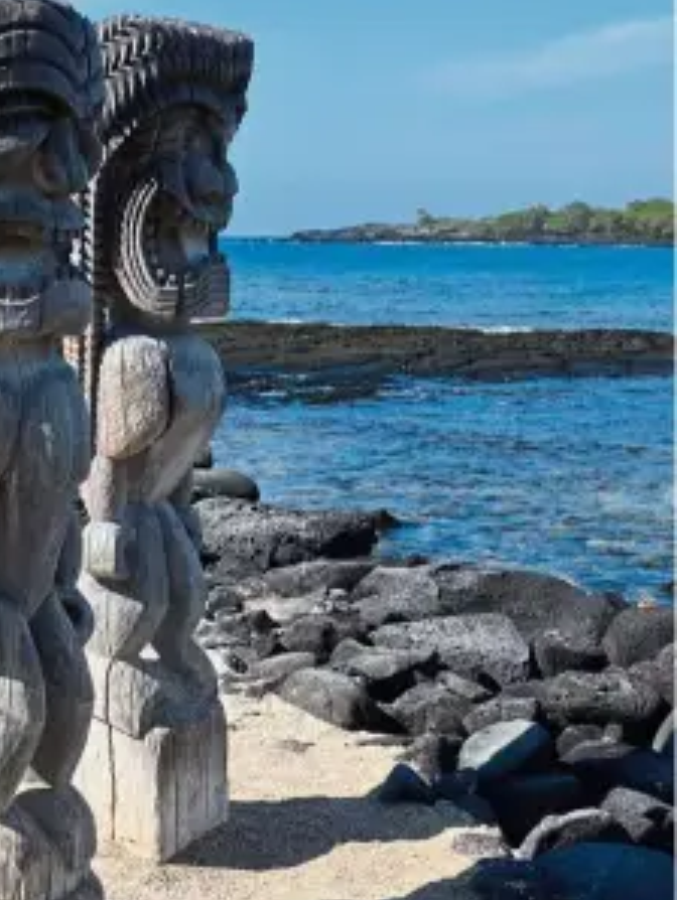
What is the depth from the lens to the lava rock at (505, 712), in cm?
762.5
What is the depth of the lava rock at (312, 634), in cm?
894.5
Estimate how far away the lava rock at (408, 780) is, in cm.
638.7
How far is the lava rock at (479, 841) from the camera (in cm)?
592.6
